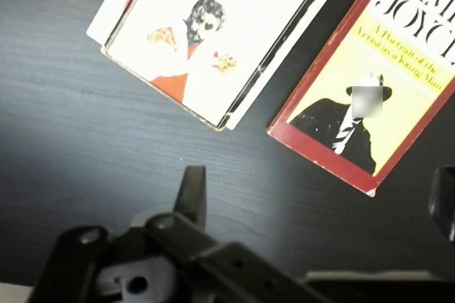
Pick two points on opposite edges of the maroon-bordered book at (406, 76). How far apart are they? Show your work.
Physical size ≈ 11.0 cm
Endpoints: (336, 28), (445, 103)
Size in pixels = sqrt((445 - 336)^2 + (103 - 28)^2) = 132 px
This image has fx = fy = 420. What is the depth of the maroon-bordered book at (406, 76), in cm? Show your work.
Depth = focal length * physical size / size in pixels = 420 * 11.0 / 132 = 35.0 cm
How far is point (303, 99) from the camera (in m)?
0.338
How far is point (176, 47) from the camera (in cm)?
32.9
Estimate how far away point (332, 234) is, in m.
0.389
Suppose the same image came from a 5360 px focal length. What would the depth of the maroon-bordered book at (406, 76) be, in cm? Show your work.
Depth = focal length * physical size / size in pixels = 5360 * 11.0 / 132 = 446.7 cm
